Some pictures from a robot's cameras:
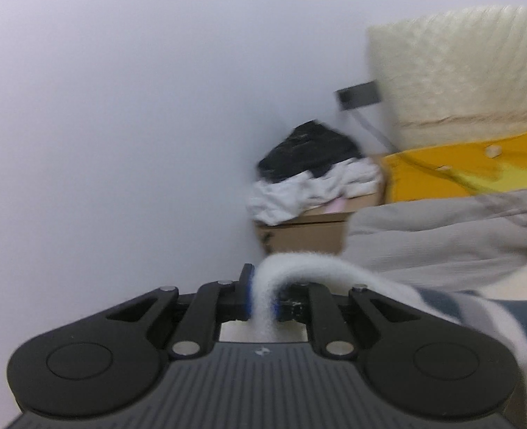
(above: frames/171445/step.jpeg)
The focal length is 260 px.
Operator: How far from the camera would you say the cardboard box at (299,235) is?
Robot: 815 mm.
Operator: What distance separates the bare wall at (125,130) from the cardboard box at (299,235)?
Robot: 585 mm.
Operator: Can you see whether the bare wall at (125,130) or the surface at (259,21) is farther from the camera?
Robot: The surface at (259,21).
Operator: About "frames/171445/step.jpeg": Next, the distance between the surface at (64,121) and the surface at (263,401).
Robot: 614 mm.
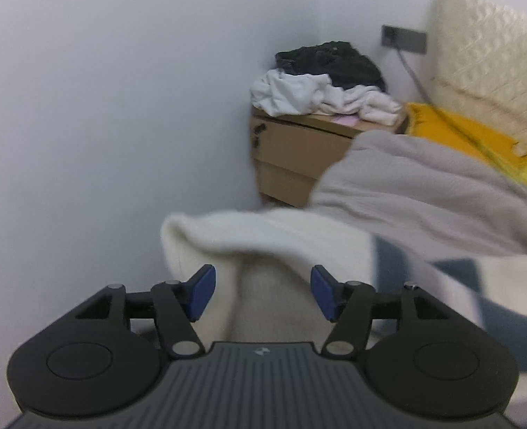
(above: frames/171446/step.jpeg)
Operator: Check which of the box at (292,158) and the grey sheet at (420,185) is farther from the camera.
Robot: The box.
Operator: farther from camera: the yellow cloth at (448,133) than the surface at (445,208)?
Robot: Yes.
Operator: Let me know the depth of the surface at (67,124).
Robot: 361 mm.
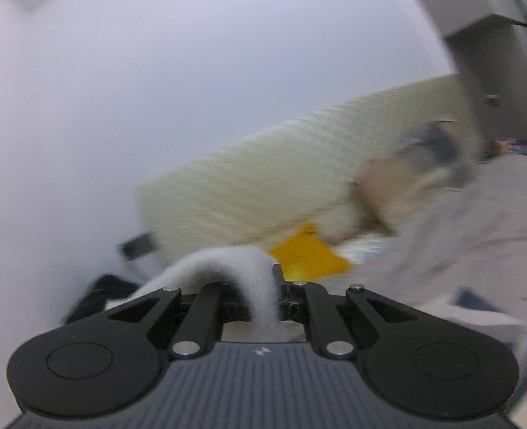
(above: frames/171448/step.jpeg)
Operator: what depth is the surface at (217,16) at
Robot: 925 mm.
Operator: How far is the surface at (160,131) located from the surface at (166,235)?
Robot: 432 mm.
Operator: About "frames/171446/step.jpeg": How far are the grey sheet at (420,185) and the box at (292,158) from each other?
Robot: 435 mm.
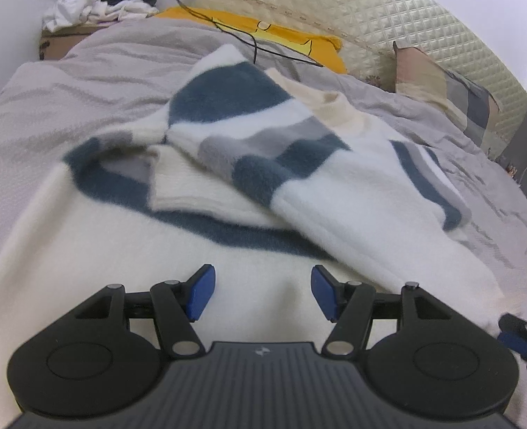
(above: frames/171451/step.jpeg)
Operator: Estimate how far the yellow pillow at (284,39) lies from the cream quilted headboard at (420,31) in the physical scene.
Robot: 624 mm.
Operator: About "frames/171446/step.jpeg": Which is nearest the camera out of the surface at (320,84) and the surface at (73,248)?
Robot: The surface at (73,248).
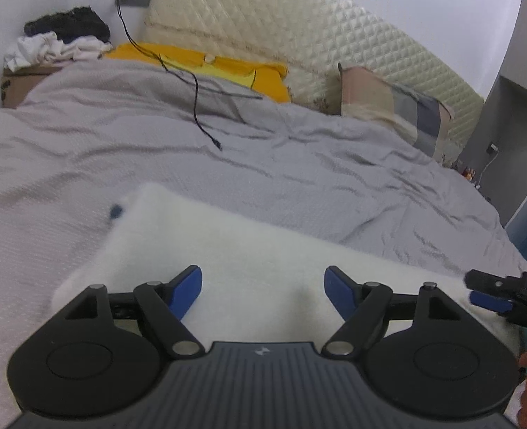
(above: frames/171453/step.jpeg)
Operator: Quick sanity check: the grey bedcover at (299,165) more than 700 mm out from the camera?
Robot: No.
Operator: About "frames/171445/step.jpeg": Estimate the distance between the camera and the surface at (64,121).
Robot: 415 mm.
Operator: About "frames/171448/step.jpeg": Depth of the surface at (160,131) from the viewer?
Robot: 991 mm.
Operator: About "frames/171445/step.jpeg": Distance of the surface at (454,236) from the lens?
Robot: 387 mm.
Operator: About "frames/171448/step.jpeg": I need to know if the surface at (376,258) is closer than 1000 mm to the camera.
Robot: Yes.
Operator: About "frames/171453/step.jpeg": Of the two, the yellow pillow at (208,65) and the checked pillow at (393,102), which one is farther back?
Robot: The checked pillow.
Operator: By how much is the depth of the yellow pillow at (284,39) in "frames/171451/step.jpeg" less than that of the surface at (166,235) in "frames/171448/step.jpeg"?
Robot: 293 mm.
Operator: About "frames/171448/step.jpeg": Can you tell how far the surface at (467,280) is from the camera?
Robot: 427 mm.
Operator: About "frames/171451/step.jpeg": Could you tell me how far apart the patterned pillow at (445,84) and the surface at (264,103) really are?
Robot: 949 mm.
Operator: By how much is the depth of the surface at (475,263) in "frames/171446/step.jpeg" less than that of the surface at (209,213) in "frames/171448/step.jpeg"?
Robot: 730 mm.
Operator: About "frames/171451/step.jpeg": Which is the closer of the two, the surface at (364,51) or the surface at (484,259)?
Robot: The surface at (484,259).
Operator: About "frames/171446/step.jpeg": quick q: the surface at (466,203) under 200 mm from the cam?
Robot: No.
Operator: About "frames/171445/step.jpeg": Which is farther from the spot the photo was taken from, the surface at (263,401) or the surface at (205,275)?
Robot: The surface at (205,275).
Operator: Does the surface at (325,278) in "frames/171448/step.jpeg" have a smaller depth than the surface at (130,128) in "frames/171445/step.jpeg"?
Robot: No.
